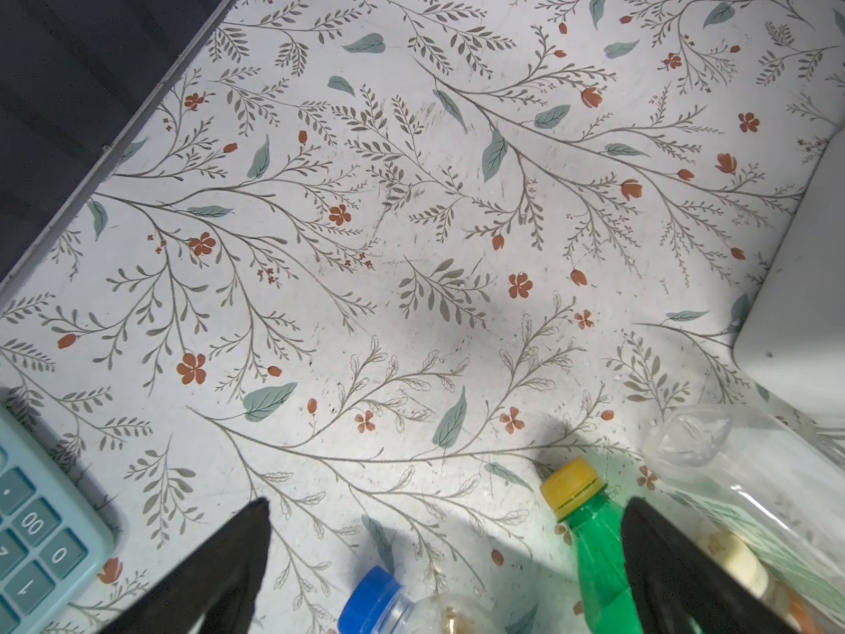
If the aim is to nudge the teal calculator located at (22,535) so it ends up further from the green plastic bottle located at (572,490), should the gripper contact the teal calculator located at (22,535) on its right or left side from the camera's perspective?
Right.
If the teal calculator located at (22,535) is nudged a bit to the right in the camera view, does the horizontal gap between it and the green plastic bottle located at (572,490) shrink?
Yes.
